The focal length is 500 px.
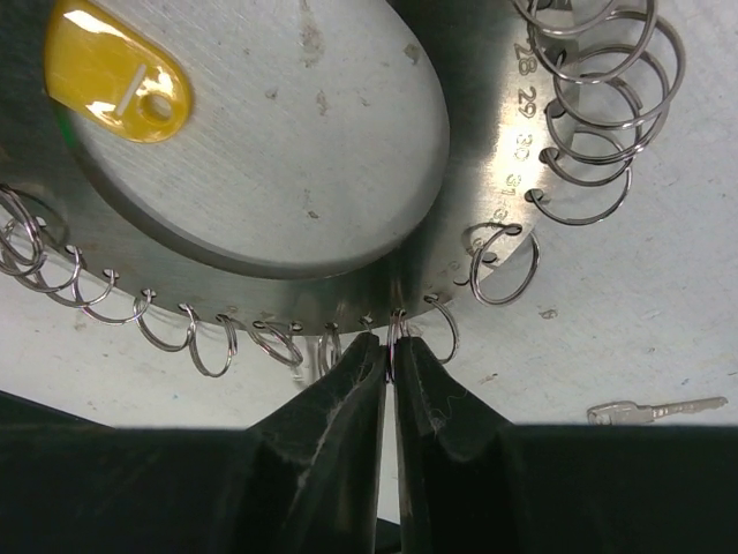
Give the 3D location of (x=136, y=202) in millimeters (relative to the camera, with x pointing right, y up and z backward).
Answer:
(-61, 20, -135)

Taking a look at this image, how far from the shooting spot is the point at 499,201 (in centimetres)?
12.1

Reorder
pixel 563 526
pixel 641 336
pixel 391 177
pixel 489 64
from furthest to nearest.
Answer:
pixel 641 336 → pixel 391 177 → pixel 489 64 → pixel 563 526

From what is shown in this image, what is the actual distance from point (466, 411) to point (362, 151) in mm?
65

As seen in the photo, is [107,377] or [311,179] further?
[107,377]

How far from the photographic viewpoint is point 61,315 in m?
0.176

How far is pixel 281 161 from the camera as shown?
12.2 centimetres

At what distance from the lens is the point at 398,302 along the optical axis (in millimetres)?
151

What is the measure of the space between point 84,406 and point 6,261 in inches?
4.14

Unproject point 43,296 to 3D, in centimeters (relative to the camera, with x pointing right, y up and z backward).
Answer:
(-10.6, -0.6, -16.9)

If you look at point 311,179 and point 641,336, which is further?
point 641,336

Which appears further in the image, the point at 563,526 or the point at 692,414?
the point at 692,414

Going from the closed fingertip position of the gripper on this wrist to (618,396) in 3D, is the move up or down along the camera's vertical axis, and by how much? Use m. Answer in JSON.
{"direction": "down", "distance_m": 0.029}

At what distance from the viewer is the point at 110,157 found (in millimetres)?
125

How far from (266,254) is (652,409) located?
16.4 centimetres

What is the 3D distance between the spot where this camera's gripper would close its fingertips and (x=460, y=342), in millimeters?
35

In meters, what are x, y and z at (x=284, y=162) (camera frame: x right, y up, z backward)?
(-0.020, 0.028, -0.122)

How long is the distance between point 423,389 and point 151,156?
8.6 cm

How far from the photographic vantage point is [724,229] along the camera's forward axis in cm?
12.7

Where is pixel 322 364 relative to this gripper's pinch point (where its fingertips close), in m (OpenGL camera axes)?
(-0.022, -0.014, -0.035)

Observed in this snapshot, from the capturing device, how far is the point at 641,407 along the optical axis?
19.7 cm

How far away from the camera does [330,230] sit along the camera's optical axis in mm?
137

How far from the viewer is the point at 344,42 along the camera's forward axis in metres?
0.099

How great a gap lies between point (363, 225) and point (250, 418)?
128 millimetres

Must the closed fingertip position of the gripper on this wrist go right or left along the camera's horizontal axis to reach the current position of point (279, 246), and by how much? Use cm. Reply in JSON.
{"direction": "left", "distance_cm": 3.1}

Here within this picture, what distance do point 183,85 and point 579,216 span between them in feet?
0.325

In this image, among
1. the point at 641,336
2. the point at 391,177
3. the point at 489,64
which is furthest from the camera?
the point at 641,336
